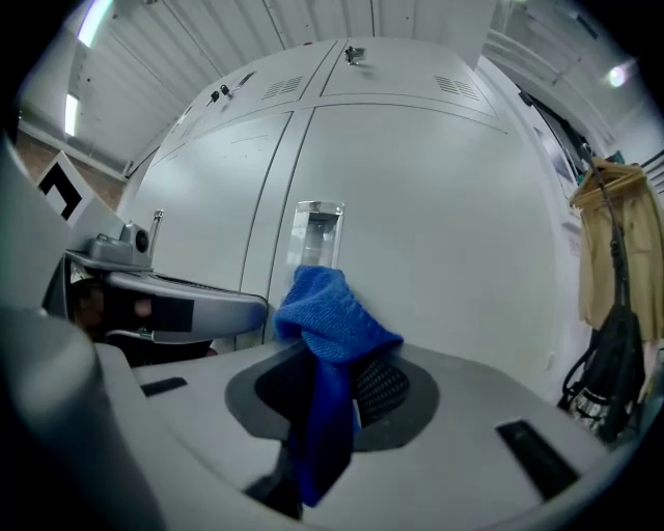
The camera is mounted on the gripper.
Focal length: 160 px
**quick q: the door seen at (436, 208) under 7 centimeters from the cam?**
no

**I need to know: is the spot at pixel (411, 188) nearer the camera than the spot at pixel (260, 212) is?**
yes

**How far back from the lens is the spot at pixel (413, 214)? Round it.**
Close to 12 centimeters.

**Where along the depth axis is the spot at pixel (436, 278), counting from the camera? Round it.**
That's 11 centimeters.

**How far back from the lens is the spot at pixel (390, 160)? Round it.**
It's 13 centimeters away.

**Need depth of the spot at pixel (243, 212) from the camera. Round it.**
15 centimeters.

